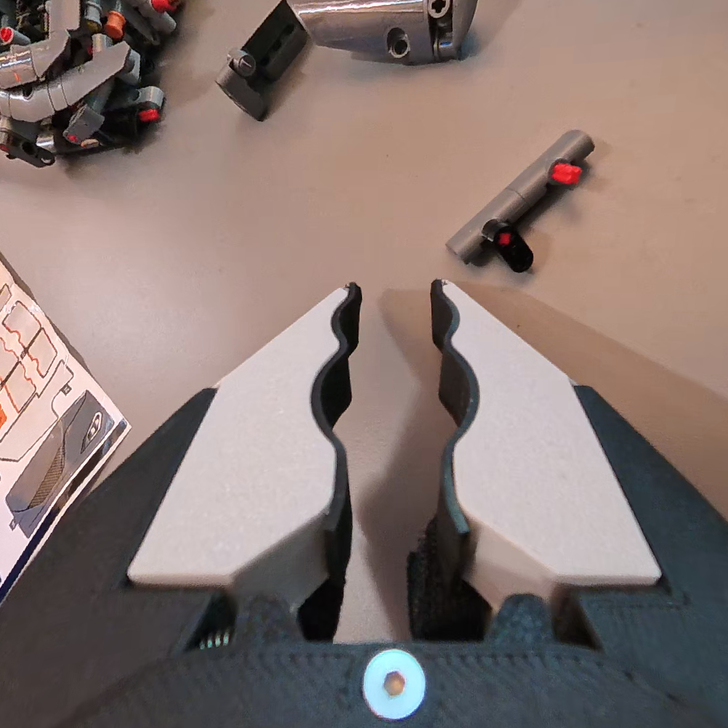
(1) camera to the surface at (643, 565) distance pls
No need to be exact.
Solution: 0.06 metres.
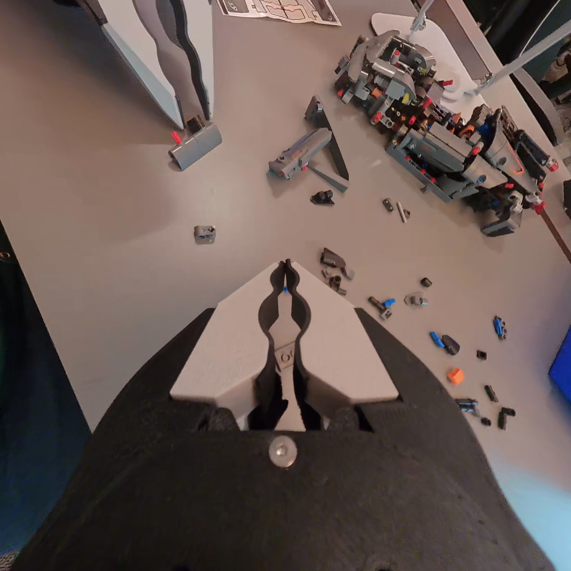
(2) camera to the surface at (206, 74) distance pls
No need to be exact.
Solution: 0.18 metres.
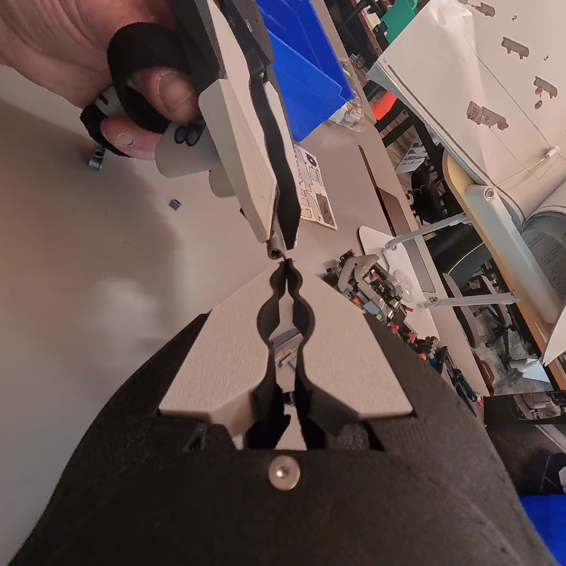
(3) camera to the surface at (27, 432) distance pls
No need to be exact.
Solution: 0.14 metres.
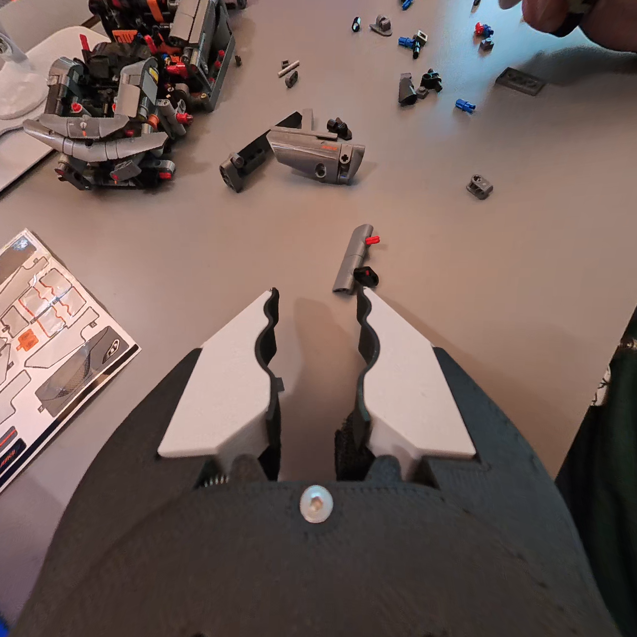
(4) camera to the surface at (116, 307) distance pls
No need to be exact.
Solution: 0.18 metres.
